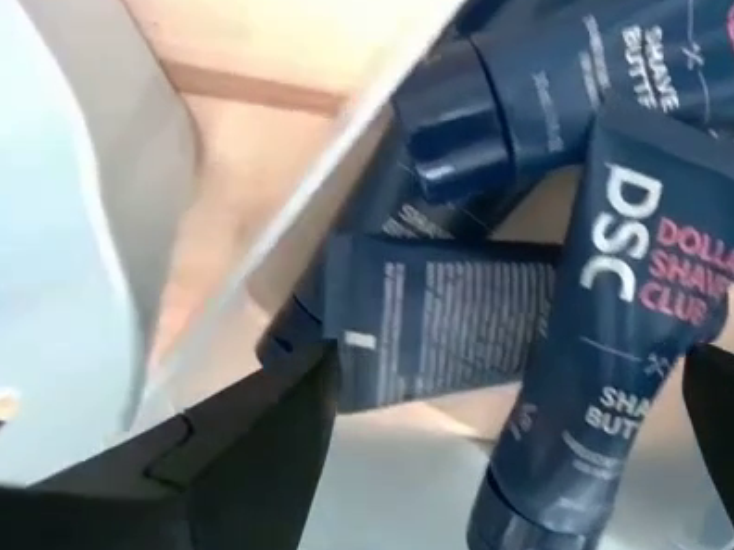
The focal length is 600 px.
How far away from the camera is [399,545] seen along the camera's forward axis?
0.139 m

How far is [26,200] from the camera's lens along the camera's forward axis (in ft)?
0.506

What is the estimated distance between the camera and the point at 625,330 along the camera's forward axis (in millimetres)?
103

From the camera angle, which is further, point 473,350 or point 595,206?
point 473,350

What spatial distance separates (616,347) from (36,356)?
0.109 meters

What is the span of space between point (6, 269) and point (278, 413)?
111 mm

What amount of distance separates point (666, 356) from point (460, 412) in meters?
0.094

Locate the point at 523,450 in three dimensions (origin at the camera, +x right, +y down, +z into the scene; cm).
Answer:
(3.1, 3.5, 11.7)

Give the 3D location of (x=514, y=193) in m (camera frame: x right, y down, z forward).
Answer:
(0.035, -0.019, 0.140)

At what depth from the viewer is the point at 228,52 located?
143 mm

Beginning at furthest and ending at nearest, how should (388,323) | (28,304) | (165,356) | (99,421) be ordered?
(165,356) → (28,304) → (388,323) → (99,421)

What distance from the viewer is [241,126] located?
150 mm

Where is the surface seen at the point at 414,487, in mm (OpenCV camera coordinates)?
(13, 56, 160)

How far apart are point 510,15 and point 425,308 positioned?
2.52 inches

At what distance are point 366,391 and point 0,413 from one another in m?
0.107

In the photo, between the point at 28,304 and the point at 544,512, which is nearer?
the point at 544,512

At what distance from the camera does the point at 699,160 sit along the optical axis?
98 mm

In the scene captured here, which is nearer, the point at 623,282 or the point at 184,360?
the point at 623,282

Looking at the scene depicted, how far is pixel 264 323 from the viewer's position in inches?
6.85

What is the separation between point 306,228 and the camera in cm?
16.1

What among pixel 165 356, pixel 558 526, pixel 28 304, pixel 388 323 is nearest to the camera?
pixel 558 526

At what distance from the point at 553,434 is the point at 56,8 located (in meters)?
0.112

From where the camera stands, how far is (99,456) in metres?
0.069
